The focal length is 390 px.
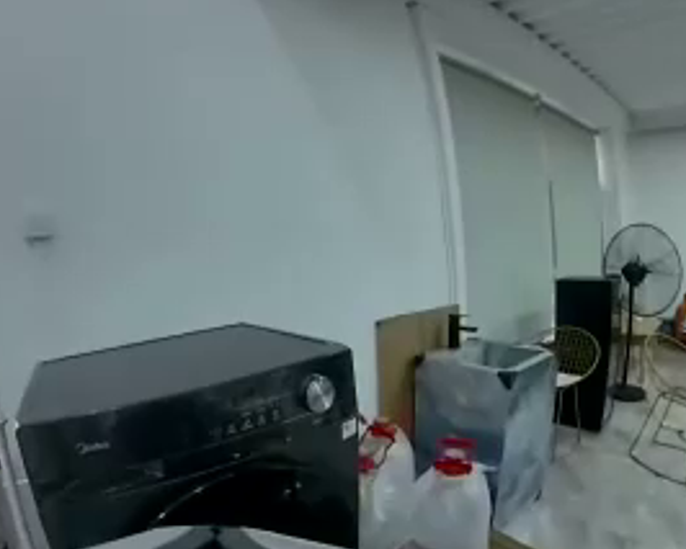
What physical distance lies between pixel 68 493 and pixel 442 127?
2274 millimetres

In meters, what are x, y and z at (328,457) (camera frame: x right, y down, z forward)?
(-0.014, 0.338, 0.681)

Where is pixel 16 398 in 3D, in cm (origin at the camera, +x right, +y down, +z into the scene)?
(-97.1, 35.8, 85.4)

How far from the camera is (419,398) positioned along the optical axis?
1.910 meters

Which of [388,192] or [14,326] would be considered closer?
[14,326]

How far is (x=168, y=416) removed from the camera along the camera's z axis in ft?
1.614

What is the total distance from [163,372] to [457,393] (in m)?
1.446

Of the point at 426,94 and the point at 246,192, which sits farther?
the point at 426,94

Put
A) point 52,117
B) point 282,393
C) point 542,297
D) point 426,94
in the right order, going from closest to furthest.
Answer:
1. point 282,393
2. point 52,117
3. point 426,94
4. point 542,297

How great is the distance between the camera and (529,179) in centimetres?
323.2

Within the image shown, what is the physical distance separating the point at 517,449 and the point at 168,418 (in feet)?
5.374

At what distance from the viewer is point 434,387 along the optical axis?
1843 mm

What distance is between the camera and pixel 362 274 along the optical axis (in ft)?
5.797

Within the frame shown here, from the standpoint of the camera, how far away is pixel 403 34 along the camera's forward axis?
2048 mm

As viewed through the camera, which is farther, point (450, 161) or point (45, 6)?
point (450, 161)

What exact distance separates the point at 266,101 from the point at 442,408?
153.3 cm

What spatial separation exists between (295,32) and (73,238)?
1261 mm

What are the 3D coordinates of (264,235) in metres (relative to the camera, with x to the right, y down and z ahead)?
(-0.289, -0.150, 1.448)

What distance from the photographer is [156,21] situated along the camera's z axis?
1.199 m

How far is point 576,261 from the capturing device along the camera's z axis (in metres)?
3.890

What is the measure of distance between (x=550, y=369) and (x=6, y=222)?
226.2 centimetres

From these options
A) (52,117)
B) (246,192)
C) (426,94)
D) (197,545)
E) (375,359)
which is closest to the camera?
(197,545)

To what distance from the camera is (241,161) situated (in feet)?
4.580
